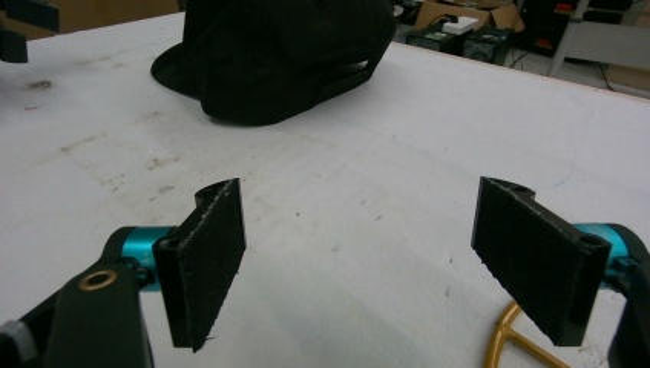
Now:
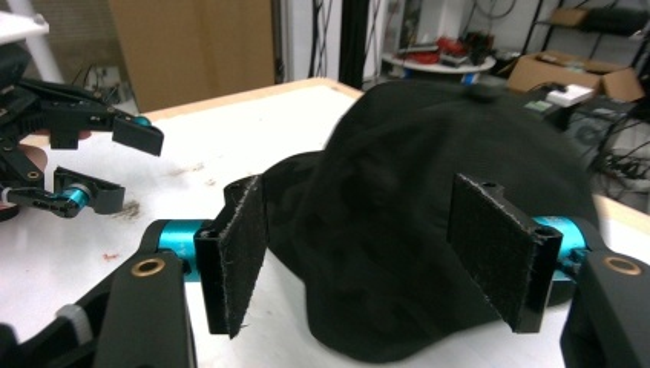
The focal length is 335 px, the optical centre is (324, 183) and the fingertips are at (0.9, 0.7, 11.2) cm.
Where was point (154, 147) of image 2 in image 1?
[51, 23]
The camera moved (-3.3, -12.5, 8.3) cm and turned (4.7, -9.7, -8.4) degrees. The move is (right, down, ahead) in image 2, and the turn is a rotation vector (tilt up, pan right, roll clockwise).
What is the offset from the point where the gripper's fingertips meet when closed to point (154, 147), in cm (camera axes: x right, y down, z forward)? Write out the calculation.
Match in image 1: (51, 23)
Lens distortion: small
Without the rotation = (51, 23) rotated by (-4.7, 9.7, 8.4) degrees = (162, 41)
Parallax in y = 41 − 147 = -106 px
Pixels from centre = 41 − 183 = -142 px
Depth = (focal length × move down − pixels from centre × move ahead) / parallax = (335 × (-12.5) − (-142) × 8.3) / (-106) = (-4187.5 − (-1178.6)) / (-106) = -3008.9 / (-106) = 28.4 cm
Right of the camera ≈ -14.6 cm
Down from the camera ≈ -3.1 cm
From the fingertips = (right, down, depth) − fingertips = (-14.6, -3.1, 28.4) − (0.9, 0.7, 11.2) = (-15.5, -3.8, 17.2) cm
Is that point where the fingertips would close? no
